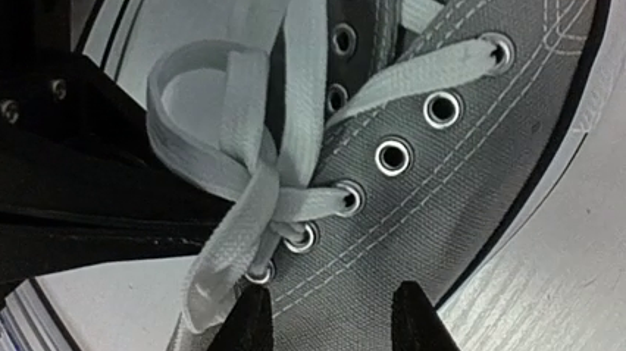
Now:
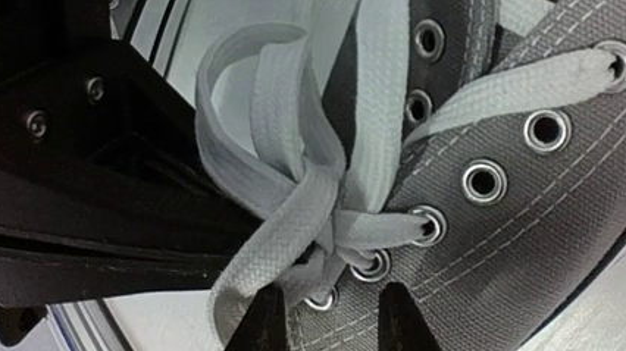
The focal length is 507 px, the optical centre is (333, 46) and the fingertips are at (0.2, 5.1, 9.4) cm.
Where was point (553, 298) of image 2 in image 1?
[463, 256]
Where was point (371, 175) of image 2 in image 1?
[298, 155]
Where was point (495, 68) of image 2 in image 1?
[398, 59]
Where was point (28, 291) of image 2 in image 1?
out of view
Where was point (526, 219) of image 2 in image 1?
[431, 186]
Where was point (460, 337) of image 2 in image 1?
[384, 294]
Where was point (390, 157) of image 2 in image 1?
[314, 139]
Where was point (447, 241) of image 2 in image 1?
[366, 210]
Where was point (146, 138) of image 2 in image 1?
[100, 137]
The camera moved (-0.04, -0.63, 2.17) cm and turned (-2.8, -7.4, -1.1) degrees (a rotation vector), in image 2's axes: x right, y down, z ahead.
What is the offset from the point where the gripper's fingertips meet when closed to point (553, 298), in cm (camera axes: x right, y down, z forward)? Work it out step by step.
Match in image 1: (463, 256)
Lens distortion: too large to triangulate
Estimated depth ≈ 9.2 cm
Right of the camera ≈ 4.7 cm
Down from the camera ≈ 5.4 cm
From the fingertips = (right, down, depth) - fingertips = (4.7, 5.4, 9.2) - (0.2, 5.1, 9.4) = (4.5, 0.3, -0.2) cm
Is that point where the fingertips would close? maybe
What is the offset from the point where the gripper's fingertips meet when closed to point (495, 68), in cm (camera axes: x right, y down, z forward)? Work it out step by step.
Match in image 1: (398, 59)
Lens distortion: small
With the camera's turn undone = (398, 59) rotated by (2.8, 7.4, 1.1) degrees = (466, 36)
Disparity in y = 36 - 68 = -32 px
Pixels from centre = 36 - 46 = -10 px
Depth = (focal length · move down - pixels from centre · move ahead) / disparity = (507 · (-0.63) - (-10) · 2.17) / (-32) = (-319.41 - (-21.7)) / (-32) = -297.71 / (-32) = 9.3 cm
Right of the camera = (x - centre x) · depth / focal length = (495 - 333) · 9.3 / 507 = 3.0 cm
Down from the camera = (y - centre y) · depth / focal length = (68 - 46) · 9.3 / 507 = 0.4 cm
From the fingertips = (right, down, depth) - fingertips = (3.0, 0.4, 9.3) - (0.2, 5.1, 9.4) = (2.8, -4.7, -0.1) cm
Is that point where the fingertips would close? no
